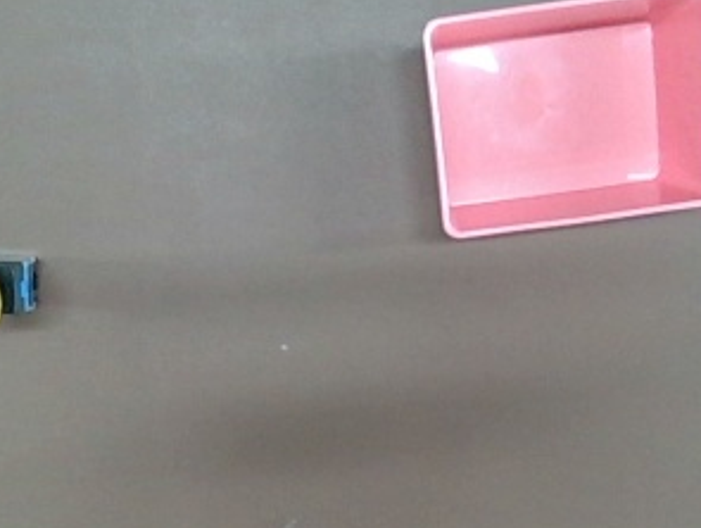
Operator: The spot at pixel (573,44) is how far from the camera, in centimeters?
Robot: That's 53.2 cm.
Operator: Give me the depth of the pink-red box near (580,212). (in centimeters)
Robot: Looks like 48.9 cm.
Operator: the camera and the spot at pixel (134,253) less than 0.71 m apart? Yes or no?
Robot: yes
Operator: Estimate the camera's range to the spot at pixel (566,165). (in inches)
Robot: 21.3 in, roughly.
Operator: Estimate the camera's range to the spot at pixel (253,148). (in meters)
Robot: Somewhere near 0.536 m.
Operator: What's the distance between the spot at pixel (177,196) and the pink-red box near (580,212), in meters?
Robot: It's about 0.227 m.
